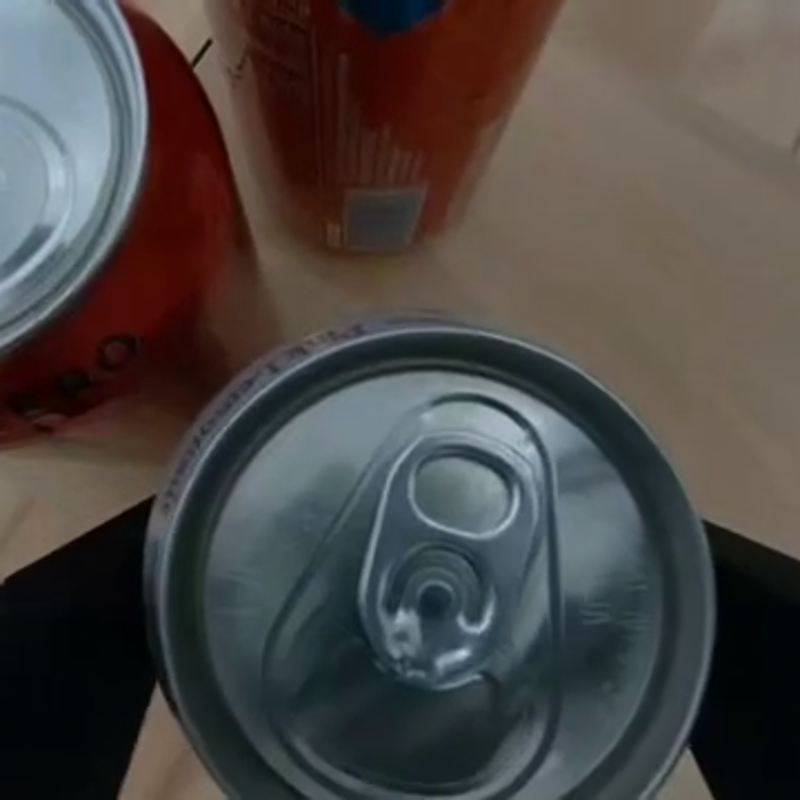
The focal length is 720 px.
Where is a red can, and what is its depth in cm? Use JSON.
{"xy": [7, 230], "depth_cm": 6.7}
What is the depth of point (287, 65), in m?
0.11
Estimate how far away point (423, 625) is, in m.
0.08
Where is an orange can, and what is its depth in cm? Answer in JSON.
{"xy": [376, 81], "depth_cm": 10.7}
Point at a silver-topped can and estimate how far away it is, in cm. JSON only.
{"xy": [432, 598], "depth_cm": 7.7}
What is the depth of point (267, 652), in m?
0.08
